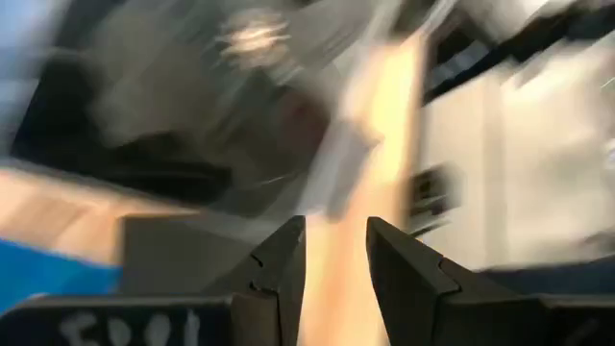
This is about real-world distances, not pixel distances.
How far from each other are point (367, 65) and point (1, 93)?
413 mm

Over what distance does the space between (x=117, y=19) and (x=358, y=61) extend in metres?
0.311

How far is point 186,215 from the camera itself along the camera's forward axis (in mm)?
262

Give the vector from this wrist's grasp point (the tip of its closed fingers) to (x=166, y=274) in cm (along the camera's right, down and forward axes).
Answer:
(-12.2, 5.7, 13.2)

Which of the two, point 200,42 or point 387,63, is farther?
point 387,63

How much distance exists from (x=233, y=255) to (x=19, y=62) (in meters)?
0.214

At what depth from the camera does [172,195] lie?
25.9 cm

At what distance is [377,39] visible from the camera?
509 millimetres

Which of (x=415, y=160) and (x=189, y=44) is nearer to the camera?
(x=189, y=44)

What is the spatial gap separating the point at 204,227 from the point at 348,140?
0.701 feet

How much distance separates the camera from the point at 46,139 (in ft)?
0.719

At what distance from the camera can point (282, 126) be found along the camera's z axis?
34.6cm

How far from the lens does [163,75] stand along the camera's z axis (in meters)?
0.282

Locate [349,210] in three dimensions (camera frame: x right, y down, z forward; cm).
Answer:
(4.6, 4.0, 36.9)

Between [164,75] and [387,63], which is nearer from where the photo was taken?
[164,75]

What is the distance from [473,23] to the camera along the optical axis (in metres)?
0.728

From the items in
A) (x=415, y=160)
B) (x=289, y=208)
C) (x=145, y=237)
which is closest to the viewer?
(x=145, y=237)

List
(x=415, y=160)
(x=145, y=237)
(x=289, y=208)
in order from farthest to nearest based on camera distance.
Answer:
(x=415, y=160) → (x=289, y=208) → (x=145, y=237)

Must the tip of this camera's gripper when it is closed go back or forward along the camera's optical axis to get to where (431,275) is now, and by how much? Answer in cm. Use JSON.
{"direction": "back", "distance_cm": 4.3}

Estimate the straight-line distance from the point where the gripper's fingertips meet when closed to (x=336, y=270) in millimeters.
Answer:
241

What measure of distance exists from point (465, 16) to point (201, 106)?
703 mm

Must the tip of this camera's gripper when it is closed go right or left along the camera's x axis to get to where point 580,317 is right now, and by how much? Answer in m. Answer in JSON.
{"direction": "right", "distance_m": 0.021}

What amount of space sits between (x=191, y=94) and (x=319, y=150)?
151 millimetres

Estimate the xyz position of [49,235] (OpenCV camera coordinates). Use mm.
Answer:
(-175, 40, 207)

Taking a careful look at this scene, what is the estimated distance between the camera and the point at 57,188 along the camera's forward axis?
0.709ft

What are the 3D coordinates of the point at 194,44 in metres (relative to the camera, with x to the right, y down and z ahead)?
(-0.116, -0.132, 0.310)

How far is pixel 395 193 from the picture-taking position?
430 millimetres
